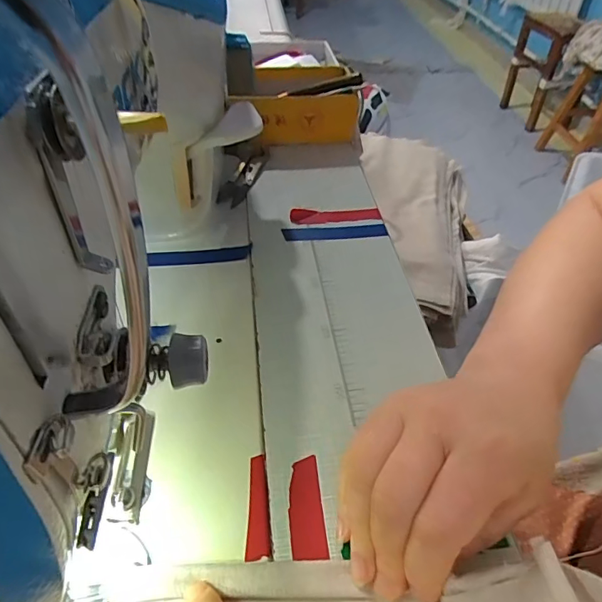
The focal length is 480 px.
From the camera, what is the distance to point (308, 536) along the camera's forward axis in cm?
23.6

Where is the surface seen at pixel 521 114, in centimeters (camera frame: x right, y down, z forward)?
(104.4, -88.1, 226.3)

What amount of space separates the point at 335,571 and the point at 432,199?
644mm

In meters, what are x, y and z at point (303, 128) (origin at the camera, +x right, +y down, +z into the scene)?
(0.002, -0.184, 0.510)

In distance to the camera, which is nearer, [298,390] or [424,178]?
[298,390]

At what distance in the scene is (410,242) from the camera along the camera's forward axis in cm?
66.4

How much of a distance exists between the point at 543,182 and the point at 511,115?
1.936 ft

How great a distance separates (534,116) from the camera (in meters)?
2.124

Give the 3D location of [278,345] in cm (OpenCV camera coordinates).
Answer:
(-1.6, 3.0, 32.5)

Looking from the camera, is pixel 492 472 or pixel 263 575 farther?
pixel 263 575

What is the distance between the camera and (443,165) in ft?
2.684

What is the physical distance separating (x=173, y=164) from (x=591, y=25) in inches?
81.10

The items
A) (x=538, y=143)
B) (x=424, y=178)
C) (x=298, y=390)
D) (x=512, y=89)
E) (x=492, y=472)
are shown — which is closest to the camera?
(x=492, y=472)

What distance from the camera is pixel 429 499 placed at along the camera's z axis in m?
0.194

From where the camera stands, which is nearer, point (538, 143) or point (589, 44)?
point (589, 44)

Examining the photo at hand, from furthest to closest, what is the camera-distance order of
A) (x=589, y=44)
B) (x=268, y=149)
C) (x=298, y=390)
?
(x=589, y=44), (x=268, y=149), (x=298, y=390)

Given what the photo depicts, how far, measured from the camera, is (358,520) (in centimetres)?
21.8

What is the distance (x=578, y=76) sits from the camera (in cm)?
182.8

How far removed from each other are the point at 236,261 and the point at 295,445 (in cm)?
16.6

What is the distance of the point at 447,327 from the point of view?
57.9 cm

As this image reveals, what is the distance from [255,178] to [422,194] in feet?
1.296

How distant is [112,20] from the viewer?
0.174 metres

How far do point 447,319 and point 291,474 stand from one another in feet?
1.207
